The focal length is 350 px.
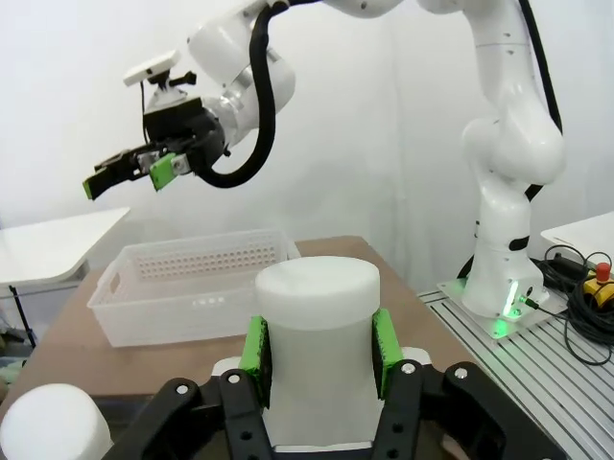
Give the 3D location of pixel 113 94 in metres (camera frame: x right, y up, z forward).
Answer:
(-0.635, 0.463, 0.959)

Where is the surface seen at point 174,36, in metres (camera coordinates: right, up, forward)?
(-0.426, 0.637, 0.937)

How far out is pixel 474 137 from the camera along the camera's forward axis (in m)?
0.651

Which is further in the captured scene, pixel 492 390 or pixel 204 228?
pixel 204 228

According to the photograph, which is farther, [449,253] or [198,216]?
[449,253]

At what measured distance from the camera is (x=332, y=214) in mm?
1311

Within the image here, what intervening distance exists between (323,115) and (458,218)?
0.761 meters

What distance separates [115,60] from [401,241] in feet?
4.243

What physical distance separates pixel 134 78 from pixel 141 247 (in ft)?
0.992

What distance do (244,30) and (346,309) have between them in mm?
442

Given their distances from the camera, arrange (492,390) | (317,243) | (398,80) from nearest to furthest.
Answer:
(492,390)
(317,243)
(398,80)

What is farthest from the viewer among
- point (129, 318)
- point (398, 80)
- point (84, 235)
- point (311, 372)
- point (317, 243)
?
point (398, 80)

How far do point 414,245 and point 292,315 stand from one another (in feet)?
4.640

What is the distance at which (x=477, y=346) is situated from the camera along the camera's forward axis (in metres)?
0.610

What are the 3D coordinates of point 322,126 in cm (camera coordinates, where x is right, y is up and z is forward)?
(5.7, 38.2, 118.0)

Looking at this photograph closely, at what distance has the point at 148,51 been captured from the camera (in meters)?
0.933

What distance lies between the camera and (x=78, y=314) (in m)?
0.471

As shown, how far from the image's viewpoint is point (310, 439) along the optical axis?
0.442 ft

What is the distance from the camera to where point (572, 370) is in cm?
48.6

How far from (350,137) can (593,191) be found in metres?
1.544

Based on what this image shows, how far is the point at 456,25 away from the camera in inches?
43.82

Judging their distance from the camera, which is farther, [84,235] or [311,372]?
[84,235]

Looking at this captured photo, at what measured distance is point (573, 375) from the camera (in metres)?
0.472
